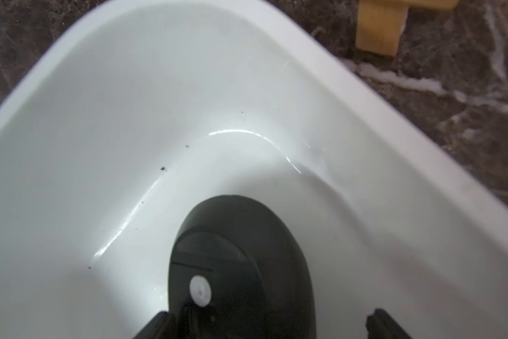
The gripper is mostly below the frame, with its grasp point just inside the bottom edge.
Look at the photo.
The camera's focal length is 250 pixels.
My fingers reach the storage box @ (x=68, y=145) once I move 7.2 centimetres left, 6.0 centimetres up and 2.2 centimetres forward.
